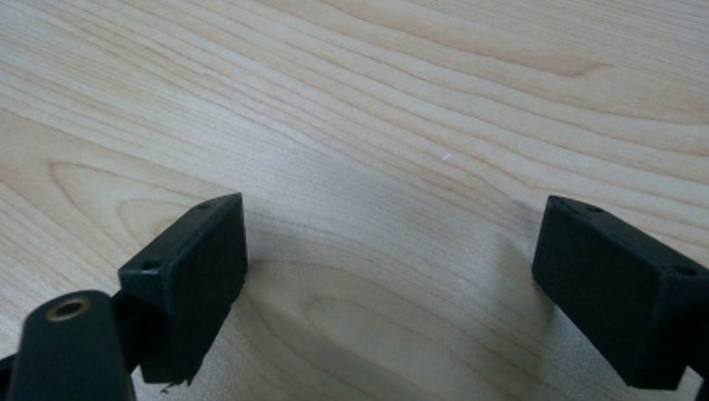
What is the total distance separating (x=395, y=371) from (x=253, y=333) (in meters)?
0.038

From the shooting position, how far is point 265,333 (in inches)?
3.80

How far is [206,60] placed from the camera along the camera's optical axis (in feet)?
0.469

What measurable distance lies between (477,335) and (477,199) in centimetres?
4.1

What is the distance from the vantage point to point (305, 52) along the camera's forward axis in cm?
14.5

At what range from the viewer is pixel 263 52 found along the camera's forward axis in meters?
0.145

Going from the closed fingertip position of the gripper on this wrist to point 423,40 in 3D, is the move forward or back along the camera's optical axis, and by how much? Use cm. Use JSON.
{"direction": "forward", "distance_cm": 3.5}

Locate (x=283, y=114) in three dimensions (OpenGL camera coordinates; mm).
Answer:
(-25, 31, -130)

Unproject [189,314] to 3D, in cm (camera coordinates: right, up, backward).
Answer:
(-3.0, -2.1, -6.7)

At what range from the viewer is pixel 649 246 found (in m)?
0.066

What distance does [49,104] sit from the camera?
0.133m

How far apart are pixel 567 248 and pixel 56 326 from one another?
96 mm

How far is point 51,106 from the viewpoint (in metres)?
0.133

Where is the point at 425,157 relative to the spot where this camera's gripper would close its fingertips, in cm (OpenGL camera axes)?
(1.5, 2.1, -0.9)

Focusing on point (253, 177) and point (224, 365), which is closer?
point (224, 365)

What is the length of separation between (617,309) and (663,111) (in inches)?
4.10

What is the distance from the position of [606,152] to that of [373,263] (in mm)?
89

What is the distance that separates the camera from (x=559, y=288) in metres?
0.084

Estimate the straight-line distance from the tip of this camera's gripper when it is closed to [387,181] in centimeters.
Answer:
1.4

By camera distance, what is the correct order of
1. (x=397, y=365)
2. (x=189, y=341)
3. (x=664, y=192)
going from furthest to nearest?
(x=664, y=192), (x=397, y=365), (x=189, y=341)

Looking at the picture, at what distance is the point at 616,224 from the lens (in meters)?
0.073

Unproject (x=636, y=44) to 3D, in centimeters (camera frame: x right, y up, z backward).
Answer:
(11.5, 6.4, -14.7)

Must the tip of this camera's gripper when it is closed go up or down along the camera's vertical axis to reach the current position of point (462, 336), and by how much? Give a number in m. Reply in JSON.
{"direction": "down", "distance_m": 0.030}

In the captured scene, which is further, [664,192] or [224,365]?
[664,192]

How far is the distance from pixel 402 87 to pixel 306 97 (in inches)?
1.41

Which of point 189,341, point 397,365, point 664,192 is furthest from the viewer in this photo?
point 664,192

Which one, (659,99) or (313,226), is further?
(659,99)
